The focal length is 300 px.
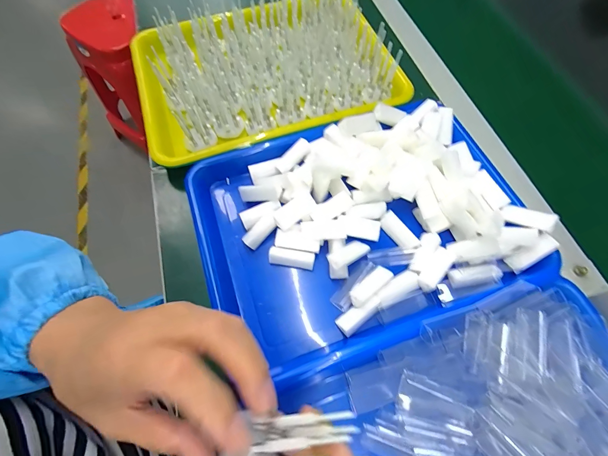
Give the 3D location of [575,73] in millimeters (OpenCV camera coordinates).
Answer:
(1203, -686, 1322)

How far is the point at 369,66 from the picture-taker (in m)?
0.384

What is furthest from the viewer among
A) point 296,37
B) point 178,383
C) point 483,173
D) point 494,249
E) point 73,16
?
point 73,16

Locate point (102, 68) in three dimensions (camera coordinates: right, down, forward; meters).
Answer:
(-0.603, -0.479, 0.894)

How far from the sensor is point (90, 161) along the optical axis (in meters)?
1.352

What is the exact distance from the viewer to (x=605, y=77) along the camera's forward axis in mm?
1296

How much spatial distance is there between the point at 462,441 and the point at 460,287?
128 millimetres

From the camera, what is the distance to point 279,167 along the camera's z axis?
34.6 cm

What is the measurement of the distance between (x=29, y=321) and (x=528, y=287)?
0.383 m

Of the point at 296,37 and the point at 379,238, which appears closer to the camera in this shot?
the point at 379,238

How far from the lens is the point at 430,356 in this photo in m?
0.258

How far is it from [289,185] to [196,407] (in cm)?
24.0

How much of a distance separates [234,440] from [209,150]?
28.8 cm

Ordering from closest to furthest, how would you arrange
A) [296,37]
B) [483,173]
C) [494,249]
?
[494,249] → [483,173] → [296,37]

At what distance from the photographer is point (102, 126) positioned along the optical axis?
1258 mm

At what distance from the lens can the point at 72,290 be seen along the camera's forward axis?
21.6 centimetres

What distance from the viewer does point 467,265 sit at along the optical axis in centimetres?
30.0

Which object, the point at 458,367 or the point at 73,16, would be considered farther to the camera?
the point at 73,16

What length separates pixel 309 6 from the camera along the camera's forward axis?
0.418 m

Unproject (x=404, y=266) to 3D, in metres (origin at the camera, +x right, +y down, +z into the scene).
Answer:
(0.102, 0.039, 0.303)

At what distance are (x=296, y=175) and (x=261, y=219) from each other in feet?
0.207

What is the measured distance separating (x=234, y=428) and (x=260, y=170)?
0.869 feet
